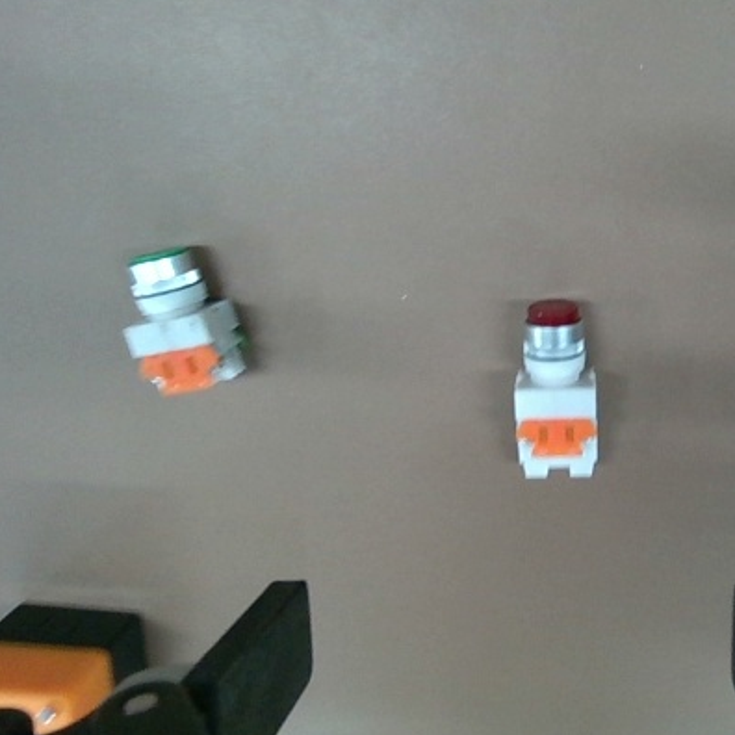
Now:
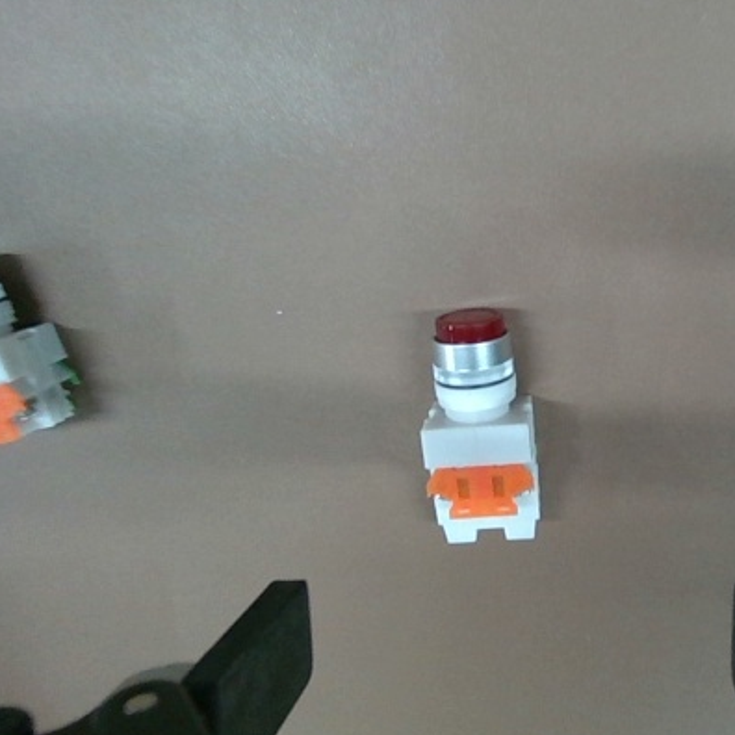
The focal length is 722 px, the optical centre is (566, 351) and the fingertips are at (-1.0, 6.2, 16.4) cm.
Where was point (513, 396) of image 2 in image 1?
[582, 367]
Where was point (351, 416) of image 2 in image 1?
[455, 376]
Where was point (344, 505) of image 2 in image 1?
[444, 446]
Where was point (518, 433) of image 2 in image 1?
[586, 395]
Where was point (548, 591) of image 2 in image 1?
[599, 518]
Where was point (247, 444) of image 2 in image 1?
[373, 396]
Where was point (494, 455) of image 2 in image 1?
[567, 411]
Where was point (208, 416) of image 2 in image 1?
[345, 374]
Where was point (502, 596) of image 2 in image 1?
[563, 521]
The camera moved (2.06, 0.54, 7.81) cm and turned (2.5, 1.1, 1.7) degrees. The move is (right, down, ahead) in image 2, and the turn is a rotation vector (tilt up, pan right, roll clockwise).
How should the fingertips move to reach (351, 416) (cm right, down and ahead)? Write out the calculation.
Match in image 1: (455, 376)
Lens distortion: small
Without the rotation = (455, 376) rotated by (-2.5, -1.1, -1.7) degrees = (442, 411)
Disparity in x = 442 - 351 = 91 px
Pixels from centre = 442 - 566 = -124 px
Depth = (focal length × move right - pixels from centre × move ahead) / disparity = (722 × 2.06 - (-124) × 7.81) / 91 = (1487.32 - (-968.44)) / 91 = 2455.76 / 91 = 27.0 cm
Right of the camera = (x - centre x) × depth / focal length = (351 - 566) × 27.0 / 722 = -8.0 cm
Down from the camera = (y - centre y) × depth / focal length = (416 - 351) × 27.0 / 722 = 2.4 cm
From the fingertips = (right, down, depth) - fingertips = (-8.0, 2.4, 27.0) - (-1.0, 6.2, 16.4) = (-7.0, -3.8, 10.6) cm
Between the fingers? no
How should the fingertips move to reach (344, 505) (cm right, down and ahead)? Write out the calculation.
Match in image 1: (444, 446)
Lens distortion: small
Without the rotation = (444, 446) rotated by (-2.5, -1.1, -1.7) degrees = (432, 482)
Disparity in x = 432 - 344 = 88 px
Pixels from centre = 432 - 566 = -134 px
Depth = (focal length × move right - pixels from centre × move ahead) / disparity = (722 × 2.06 - (-134) × 7.81) / 88 = (1487.32 - (-1046.54)) / 88 = 2533.86 / 88 = 28.8 cm
Right of the camera = (x - centre x) × depth / focal length = (344 - 566) × 28.8 / 722 = -8.9 cm
Down from the camera = (y - centre y) × depth / focal length = (505 - 351) × 28.8 / 722 = 6.1 cm
From the fingertips = (right, down, depth) - fingertips = (-8.9, 6.1, 28.8) - (-1.0, 6.2, 16.4) = (-7.9, -0.1, 12.4) cm
Between the fingers? no
